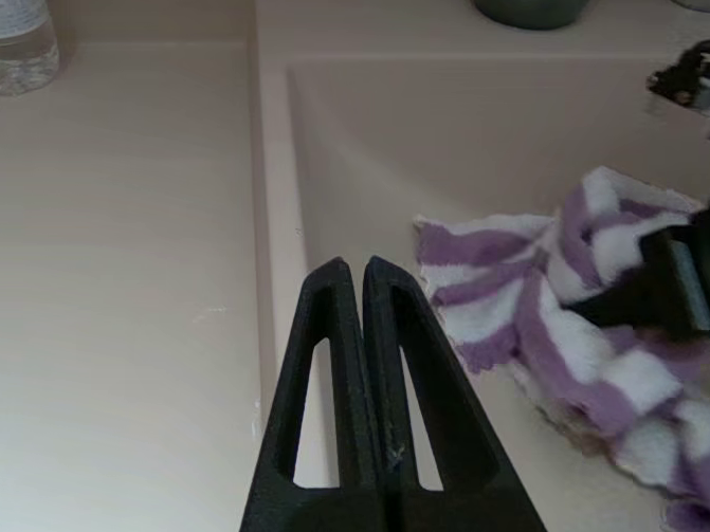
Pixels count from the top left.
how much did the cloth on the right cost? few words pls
Can't tell from a photo.

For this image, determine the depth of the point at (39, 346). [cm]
Approx. 32.3 centimetres

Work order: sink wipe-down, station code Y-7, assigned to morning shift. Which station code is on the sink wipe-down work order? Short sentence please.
The station code is Y-7.

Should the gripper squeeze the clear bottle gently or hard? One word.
Gently

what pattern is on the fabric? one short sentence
It has purple and white stripes.

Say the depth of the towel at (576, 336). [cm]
Approx. 36.8 centimetres

